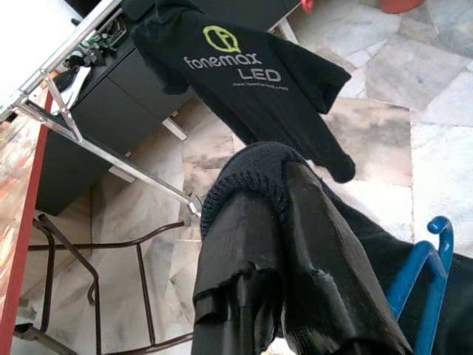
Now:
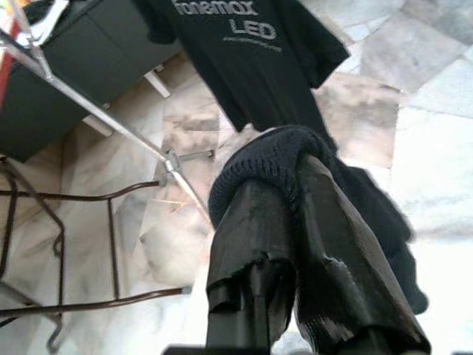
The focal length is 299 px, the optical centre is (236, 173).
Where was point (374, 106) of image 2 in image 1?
[385, 127]
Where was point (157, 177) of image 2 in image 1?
[181, 218]
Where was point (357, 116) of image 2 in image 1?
[370, 138]
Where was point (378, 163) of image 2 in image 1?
[398, 182]
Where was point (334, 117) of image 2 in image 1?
[347, 141]
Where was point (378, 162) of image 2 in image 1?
[397, 182]
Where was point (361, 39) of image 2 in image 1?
[362, 65]
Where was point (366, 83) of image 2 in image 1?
[374, 106]
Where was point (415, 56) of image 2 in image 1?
[419, 74]
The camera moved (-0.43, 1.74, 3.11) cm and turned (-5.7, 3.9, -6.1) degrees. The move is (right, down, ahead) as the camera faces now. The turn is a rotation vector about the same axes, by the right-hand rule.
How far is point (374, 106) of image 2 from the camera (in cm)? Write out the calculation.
Match in image 1: (385, 127)
Lens distortion: small
Without the rotation = (385, 127) rotated by (5.7, -3.9, 6.1) degrees = (368, 113)
Shift in y = 113 − 106 = 7 px, too small to triangulate
Depth by eye ≈ 100.8 cm
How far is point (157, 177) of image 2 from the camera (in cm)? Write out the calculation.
Match in image 1: (181, 218)
Lens distortion: small
Without the rotation = (181, 218) rotated by (5.7, -3.9, 6.1) degrees = (157, 181)
Shift in y = 181 − 177 = 4 px, too small to triangulate
Depth by eye ≈ 131.2 cm
